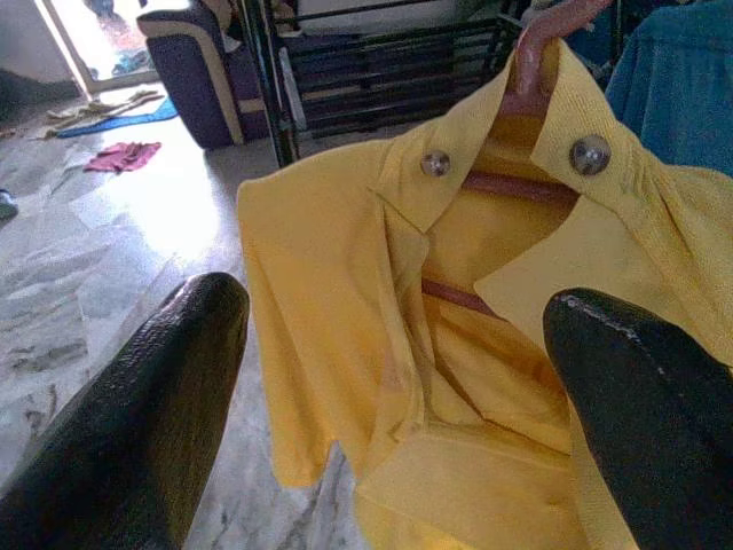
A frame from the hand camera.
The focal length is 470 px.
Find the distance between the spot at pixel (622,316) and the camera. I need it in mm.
77
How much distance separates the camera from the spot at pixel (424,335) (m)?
0.234
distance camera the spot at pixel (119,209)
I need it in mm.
1363
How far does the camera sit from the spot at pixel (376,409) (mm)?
293
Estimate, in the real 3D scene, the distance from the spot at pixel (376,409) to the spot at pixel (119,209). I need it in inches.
52.5
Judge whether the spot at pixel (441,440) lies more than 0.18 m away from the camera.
yep
